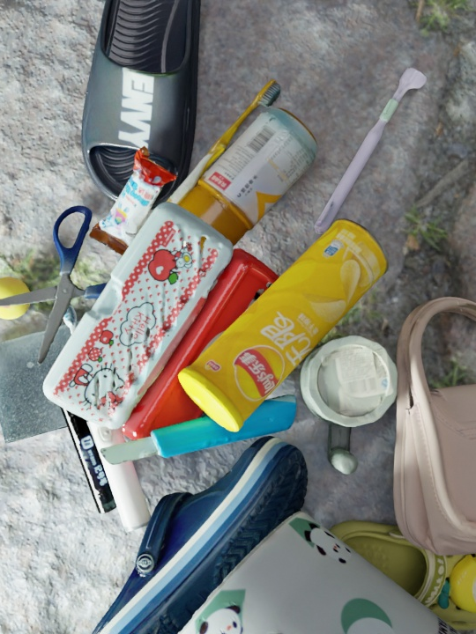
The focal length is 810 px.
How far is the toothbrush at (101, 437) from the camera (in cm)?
74.9
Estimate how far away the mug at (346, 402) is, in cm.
73.4
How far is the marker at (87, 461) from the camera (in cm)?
75.2
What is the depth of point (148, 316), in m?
0.69
